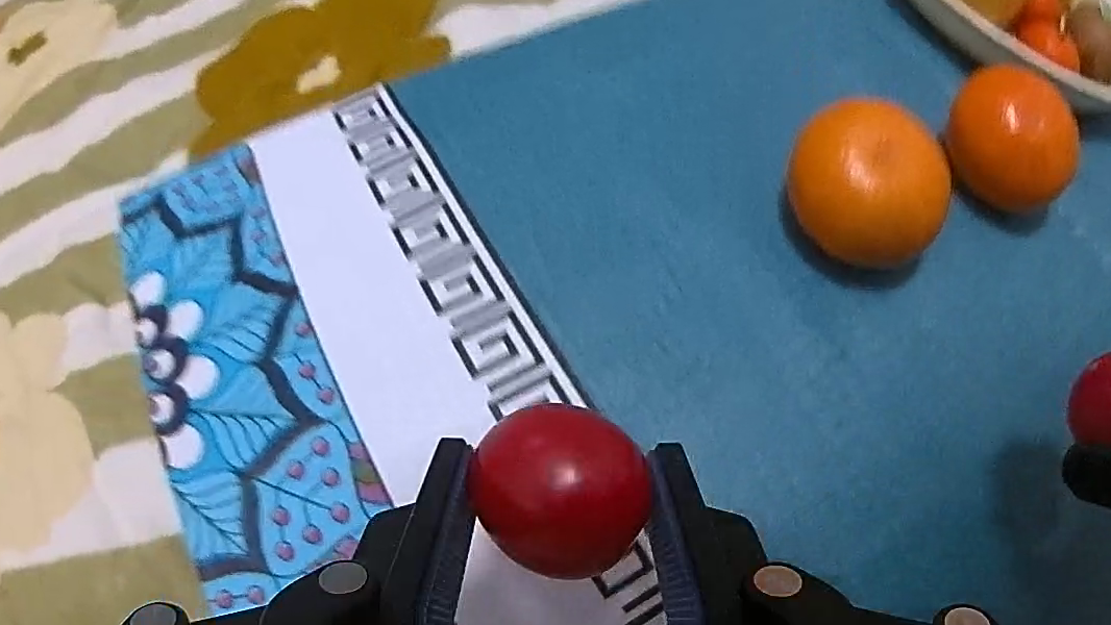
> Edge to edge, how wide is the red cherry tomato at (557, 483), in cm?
3.2 cm
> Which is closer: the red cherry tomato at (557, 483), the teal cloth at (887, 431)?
the red cherry tomato
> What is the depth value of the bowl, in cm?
25.3 cm
